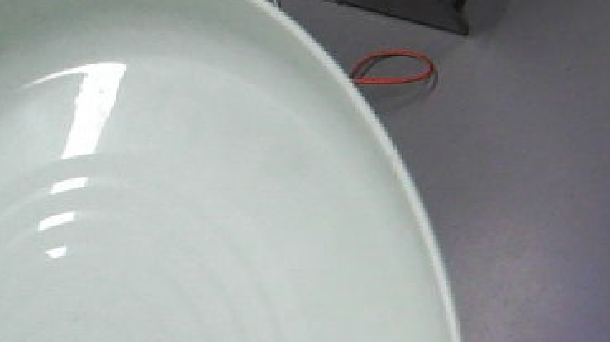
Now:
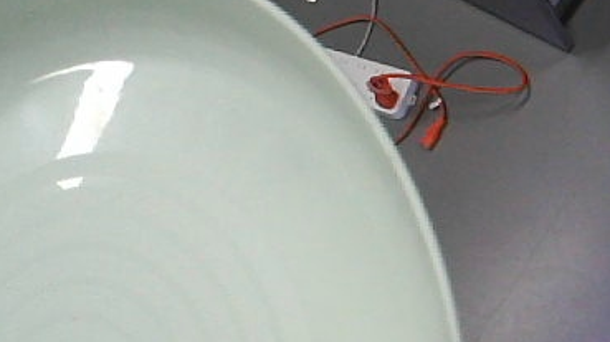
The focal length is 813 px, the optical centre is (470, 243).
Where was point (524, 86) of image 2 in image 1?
[431, 73]
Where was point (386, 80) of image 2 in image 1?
hidden
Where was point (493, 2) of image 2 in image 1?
[388, 0]
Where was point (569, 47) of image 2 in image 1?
[466, 30]
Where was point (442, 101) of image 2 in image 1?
hidden
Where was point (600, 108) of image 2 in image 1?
[503, 78]
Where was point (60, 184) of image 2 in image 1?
moved
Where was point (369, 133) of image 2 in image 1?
moved
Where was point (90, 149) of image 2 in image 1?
moved
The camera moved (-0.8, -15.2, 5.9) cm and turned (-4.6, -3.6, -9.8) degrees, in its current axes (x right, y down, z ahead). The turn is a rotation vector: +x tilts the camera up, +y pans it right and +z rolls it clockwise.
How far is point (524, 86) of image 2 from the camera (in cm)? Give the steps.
Match in image 1: (431, 73)
Lens distortion: small
Corrected for the turn = (431, 73) rotated by (4.6, 3.6, 9.8) degrees = (517, 4)
Shift in y = 4 - 86 = -82 px
Pixels from centre = 4 - 243 = -239 px
Depth = (focal length × move down - pixels from centre × move ahead) / shift = (813 × (-15.2) - (-239) × 5.9) / (-82) = (-12357.6 - (-1410.1)) / (-82) = -10947.5 / (-82) = 133.5 cm
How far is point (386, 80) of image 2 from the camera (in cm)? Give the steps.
Match in image 1: hidden, so can't triangulate
Depth ≈ 136.0 cm
